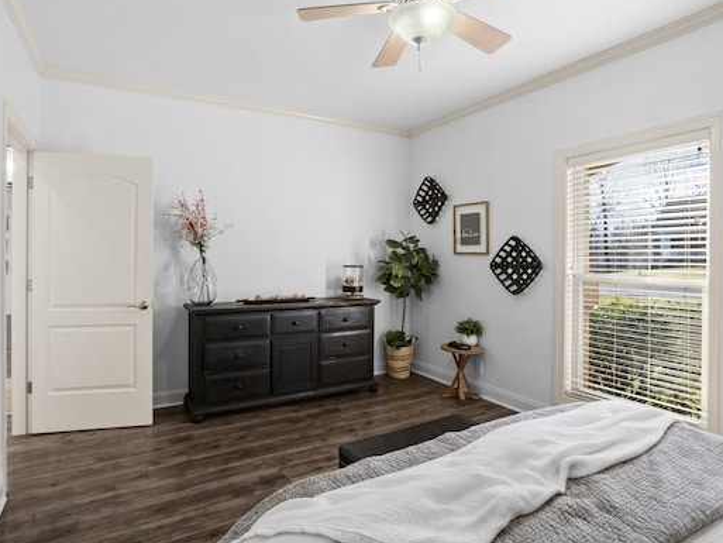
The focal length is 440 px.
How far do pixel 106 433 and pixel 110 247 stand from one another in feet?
4.49

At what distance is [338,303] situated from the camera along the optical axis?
4.06 meters

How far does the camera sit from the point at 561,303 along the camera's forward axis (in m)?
3.43

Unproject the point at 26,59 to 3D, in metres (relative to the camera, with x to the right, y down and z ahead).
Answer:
(-2.24, -1.41, 2.84)

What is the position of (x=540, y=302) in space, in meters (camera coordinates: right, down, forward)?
(1.46, 0.25, 3.61)

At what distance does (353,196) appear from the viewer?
4.71 metres

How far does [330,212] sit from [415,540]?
3.79 metres

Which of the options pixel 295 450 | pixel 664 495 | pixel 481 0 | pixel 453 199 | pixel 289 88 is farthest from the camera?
pixel 453 199

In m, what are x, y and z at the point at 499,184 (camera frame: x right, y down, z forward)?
(1.24, -0.79, 3.94)

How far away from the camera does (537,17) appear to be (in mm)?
2609

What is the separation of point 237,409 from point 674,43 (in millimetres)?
4019

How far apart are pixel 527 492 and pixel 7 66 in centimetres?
322

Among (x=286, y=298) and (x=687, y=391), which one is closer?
(x=687, y=391)

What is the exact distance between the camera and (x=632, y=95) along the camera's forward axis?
117 inches

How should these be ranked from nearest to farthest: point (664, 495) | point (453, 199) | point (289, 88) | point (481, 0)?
point (664, 495)
point (481, 0)
point (289, 88)
point (453, 199)

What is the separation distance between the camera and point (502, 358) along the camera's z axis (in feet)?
12.9

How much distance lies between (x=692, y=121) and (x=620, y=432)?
208 cm

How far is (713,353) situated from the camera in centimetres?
261

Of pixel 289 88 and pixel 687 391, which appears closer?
pixel 687 391

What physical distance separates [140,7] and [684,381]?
13.1 ft

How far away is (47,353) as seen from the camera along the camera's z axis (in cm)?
316

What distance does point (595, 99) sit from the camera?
3.18 metres

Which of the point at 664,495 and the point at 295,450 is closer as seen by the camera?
the point at 664,495
